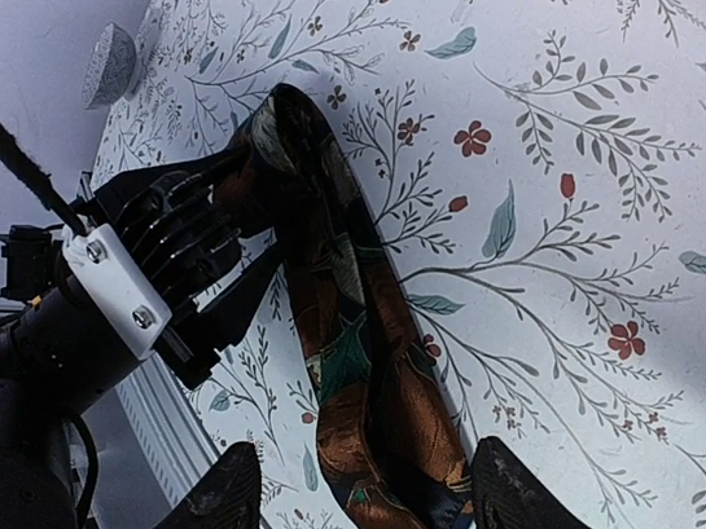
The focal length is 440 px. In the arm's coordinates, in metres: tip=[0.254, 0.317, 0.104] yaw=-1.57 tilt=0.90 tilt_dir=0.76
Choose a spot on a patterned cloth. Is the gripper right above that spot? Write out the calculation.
Patterned cloth: at (393, 462)
Spot straight below the gripper: (517, 388)
Offset right in the picture ≈ -0.049 m
Offset up in the picture ≈ -0.034 m
Picture right, in the arm's axes = (cos(yaw), sin(yaw)) = (cos(-1.57), sin(-1.57)) = (0.001, -1.000)
Picture up, in the arm's axes = (-sin(yaw), cos(yaw)) = (1.000, 0.001)
Move = offset right × picture right + offset up × picture up = -0.049 × (0.001, -1.000) + (-0.034) × (1.000, 0.001) = (-0.034, 0.049) m
Goal = tip + move = (0.254, 0.317) + (-0.034, 0.049) = (0.220, 0.366) m
Distance to move = √((-0.034)² + 0.049²) = 0.060 m
Lined up (within 0.02 m)? 0.060 ≥ 0.02, so no
